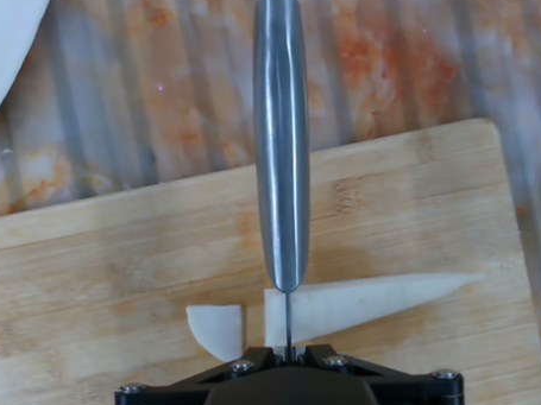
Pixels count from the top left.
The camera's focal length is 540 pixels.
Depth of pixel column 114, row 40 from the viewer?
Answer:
32.8 cm, roughly.
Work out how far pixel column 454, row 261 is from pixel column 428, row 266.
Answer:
About 1.5 cm.
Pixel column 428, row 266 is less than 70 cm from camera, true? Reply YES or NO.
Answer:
YES
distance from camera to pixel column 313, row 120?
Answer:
About 32.4 cm from the camera.
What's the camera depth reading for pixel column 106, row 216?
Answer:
I'd say 31.3 cm.
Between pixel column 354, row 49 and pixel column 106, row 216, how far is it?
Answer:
I'd say 17.6 cm.
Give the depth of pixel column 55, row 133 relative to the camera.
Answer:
I'd say 33.0 cm.
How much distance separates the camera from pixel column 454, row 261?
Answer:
Roughly 30.6 cm from the viewpoint.
